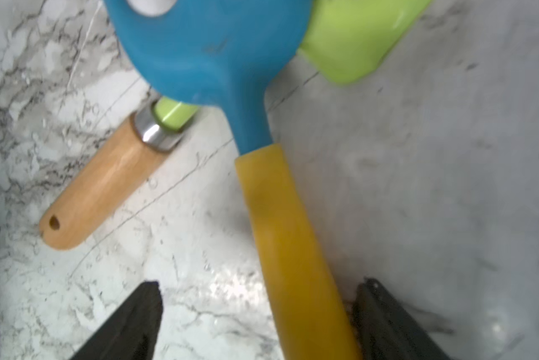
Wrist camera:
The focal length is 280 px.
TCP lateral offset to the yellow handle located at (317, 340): 1.6 centimeters right
